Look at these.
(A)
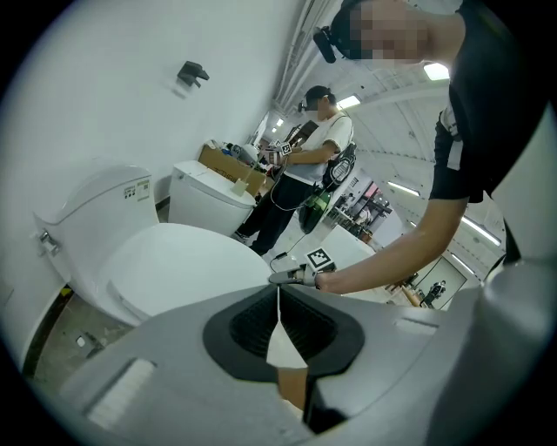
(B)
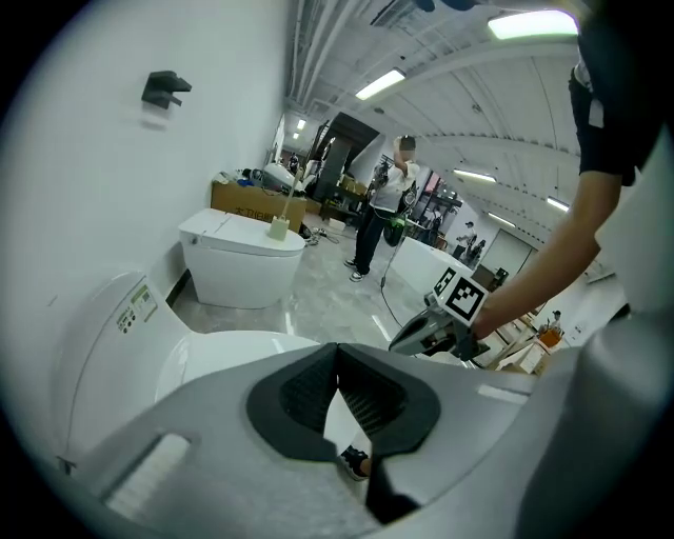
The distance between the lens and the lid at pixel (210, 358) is 0.28m.
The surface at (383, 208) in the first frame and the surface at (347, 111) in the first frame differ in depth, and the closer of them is the surface at (347, 111) in the first frame.
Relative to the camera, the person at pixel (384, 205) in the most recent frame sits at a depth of 1.65m.
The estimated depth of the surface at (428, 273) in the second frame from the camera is 2.10m.
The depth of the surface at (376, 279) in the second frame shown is 2.05m.
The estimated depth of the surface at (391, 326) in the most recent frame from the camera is 1.33m.
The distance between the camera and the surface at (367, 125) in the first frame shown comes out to 2.36m.
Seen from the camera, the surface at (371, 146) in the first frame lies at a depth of 3.08m.
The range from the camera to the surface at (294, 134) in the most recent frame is 3.92m.
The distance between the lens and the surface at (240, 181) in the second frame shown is 1.12m.
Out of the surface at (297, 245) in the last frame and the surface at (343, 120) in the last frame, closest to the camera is the surface at (297, 245) in the last frame.
